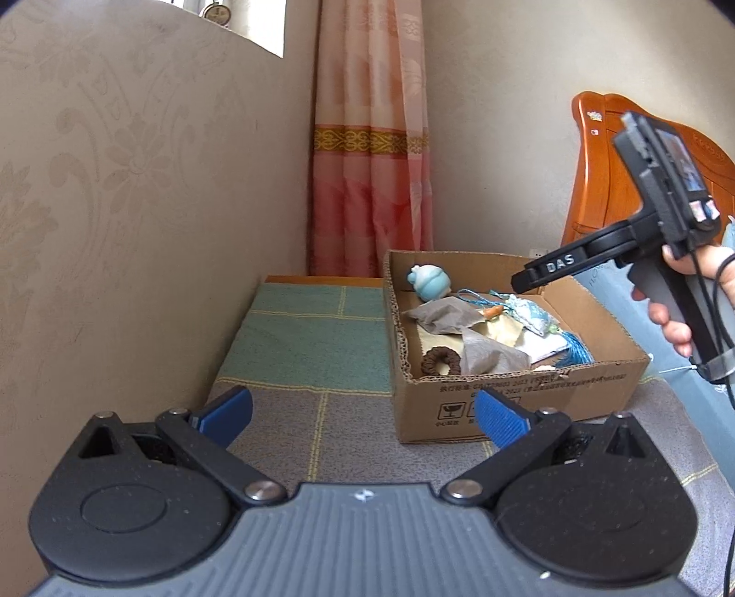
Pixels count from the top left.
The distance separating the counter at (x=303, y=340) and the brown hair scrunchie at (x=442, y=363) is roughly 159 mm.
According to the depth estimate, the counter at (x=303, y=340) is 390 mm from the camera.
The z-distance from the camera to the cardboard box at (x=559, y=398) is 254 mm.
